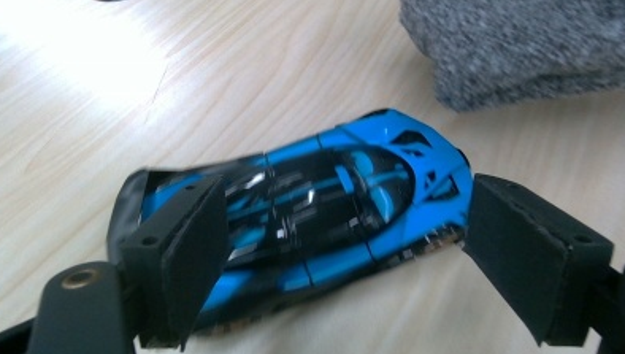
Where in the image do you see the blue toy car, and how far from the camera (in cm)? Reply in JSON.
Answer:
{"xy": [311, 215], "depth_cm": 12.6}

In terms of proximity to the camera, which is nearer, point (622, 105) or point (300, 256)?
point (300, 256)

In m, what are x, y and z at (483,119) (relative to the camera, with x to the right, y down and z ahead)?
(0.093, -0.031, 0.186)

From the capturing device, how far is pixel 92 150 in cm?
18.0

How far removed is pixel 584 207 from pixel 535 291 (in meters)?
0.130

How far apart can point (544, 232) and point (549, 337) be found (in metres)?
0.019

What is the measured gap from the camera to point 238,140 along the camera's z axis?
18.2cm

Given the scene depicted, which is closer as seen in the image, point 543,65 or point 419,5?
point 543,65

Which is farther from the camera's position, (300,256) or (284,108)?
(284,108)

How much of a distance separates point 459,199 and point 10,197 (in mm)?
209

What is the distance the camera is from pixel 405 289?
0.144 m

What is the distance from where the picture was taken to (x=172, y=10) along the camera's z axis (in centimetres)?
23.6

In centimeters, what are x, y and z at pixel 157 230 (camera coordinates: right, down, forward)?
(-3.0, 1.1, 6.8)

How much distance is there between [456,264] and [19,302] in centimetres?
18.5

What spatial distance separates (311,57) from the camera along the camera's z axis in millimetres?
211

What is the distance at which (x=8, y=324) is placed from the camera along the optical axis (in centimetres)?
13.9

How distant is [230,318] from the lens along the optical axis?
0.120 meters

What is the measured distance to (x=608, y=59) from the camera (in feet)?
0.419
